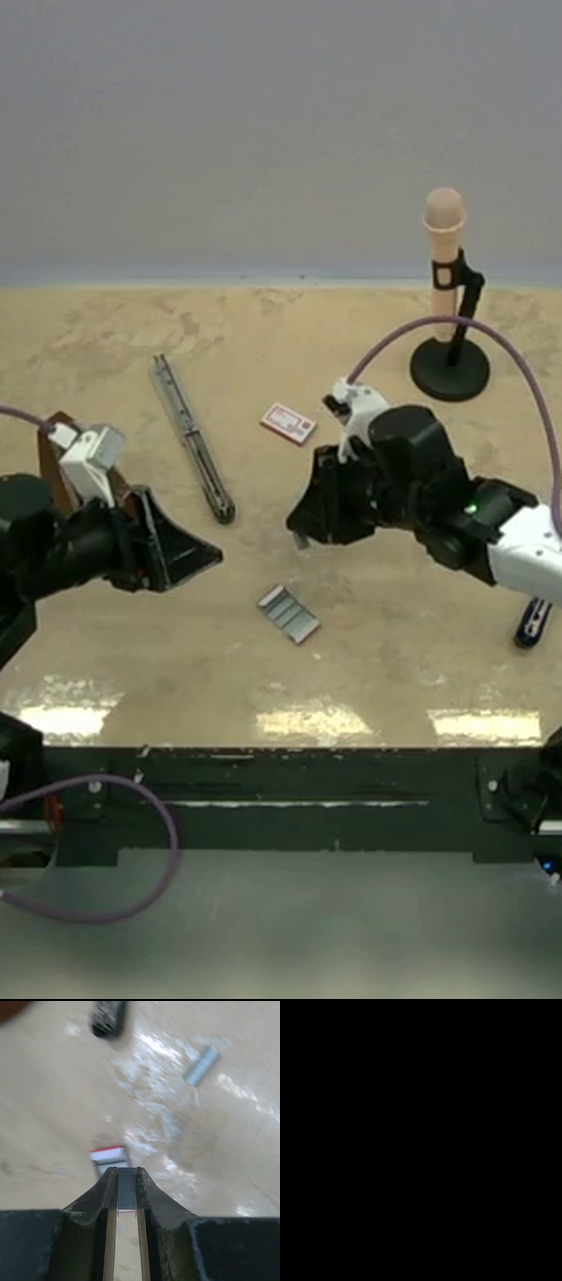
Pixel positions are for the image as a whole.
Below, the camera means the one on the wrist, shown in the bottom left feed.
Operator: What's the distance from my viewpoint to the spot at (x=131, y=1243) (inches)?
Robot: 10.4
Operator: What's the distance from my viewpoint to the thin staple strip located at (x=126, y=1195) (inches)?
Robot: 5.8
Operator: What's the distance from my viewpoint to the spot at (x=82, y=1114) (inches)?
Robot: 10.4
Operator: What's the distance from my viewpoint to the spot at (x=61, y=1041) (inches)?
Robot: 10.3
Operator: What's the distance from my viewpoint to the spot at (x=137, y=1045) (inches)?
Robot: 9.2
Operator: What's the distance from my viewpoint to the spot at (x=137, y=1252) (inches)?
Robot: 10.4
